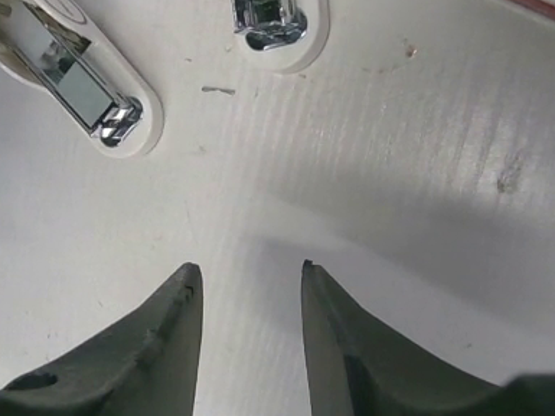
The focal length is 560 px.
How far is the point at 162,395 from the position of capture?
0.083 m

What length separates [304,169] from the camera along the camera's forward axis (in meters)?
0.169

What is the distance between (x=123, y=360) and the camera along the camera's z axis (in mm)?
82

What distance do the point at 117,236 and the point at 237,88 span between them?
0.238 feet

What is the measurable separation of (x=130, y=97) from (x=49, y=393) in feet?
0.442

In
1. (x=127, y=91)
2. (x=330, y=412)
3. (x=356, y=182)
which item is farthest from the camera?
(x=127, y=91)

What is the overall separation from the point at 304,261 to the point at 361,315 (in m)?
0.050

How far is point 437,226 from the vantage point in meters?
0.153

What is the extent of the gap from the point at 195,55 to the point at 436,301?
107mm

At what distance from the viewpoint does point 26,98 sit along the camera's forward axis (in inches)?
8.70

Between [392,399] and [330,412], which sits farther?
[330,412]

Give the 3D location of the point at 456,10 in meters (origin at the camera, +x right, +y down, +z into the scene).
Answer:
(0.046, -0.051, 0.146)

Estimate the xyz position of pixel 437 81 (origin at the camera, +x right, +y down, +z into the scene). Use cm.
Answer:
(4.2, -3.3, 14.9)

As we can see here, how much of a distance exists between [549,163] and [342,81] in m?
0.059

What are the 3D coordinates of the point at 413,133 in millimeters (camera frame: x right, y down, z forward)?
(37, -20, 153)

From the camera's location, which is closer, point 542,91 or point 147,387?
point 147,387

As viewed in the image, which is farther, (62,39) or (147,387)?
(62,39)

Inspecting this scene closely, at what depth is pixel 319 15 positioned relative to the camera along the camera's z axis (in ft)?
0.512

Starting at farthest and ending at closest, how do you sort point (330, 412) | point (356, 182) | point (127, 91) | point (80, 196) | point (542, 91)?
1. point (80, 196)
2. point (127, 91)
3. point (356, 182)
4. point (542, 91)
5. point (330, 412)

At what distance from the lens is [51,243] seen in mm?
222

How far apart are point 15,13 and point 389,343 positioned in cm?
15.6

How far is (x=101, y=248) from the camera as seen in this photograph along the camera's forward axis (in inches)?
8.25

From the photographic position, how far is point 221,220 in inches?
7.24
